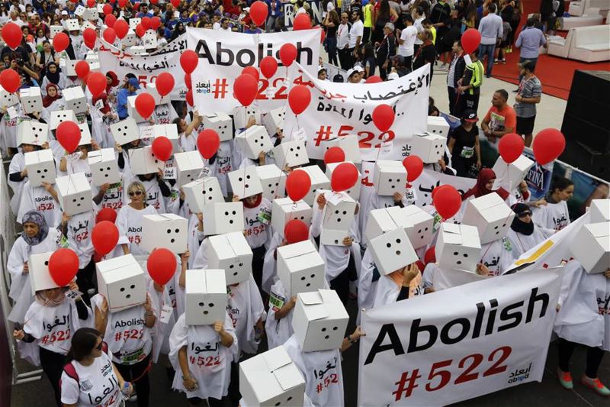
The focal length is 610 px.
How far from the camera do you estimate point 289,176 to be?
6.05 m

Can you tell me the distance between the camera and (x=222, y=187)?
9.04 meters

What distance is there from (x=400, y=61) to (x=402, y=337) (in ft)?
24.0

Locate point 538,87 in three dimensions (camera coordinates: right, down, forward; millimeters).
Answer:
(3832, -1900, 10016)

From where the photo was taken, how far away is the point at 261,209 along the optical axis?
6.65 metres

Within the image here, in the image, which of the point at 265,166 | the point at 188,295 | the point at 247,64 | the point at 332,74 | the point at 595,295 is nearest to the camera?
the point at 188,295

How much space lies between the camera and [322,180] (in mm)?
6668

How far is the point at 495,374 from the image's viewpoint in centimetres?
537

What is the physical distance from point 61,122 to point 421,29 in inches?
376

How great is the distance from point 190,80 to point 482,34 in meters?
8.90

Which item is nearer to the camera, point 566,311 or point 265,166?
point 566,311

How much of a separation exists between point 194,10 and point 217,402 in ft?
53.8

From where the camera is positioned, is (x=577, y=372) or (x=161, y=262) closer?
(x=161, y=262)

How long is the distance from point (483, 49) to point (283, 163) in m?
10.4

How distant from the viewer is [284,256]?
16.3 ft

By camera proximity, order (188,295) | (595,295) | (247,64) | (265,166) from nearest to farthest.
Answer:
(188,295) → (595,295) → (265,166) → (247,64)

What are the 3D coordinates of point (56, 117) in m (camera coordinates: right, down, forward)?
(-3.45, -1.20, 8.49)

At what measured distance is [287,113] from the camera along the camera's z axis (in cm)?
802

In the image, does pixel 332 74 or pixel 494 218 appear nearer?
pixel 494 218

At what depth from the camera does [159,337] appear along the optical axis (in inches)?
212

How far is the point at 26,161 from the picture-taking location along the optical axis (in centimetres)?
689

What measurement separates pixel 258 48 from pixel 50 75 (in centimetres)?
500

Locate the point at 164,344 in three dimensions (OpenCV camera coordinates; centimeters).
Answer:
(-131, 131, 568)
